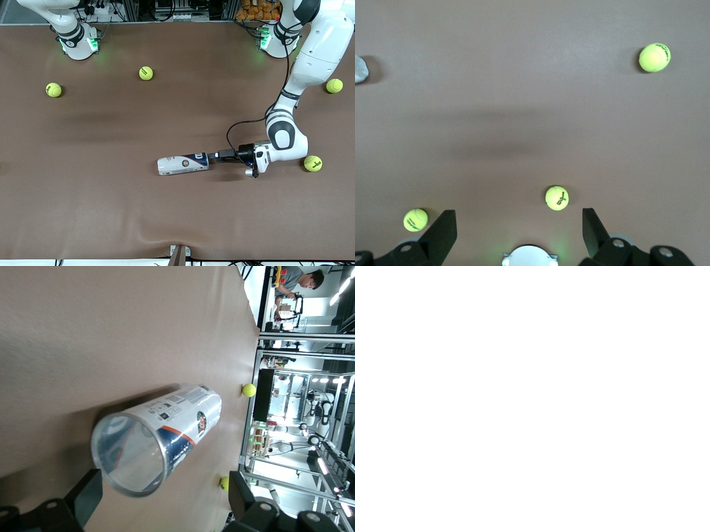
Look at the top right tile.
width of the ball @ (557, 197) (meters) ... 0.069
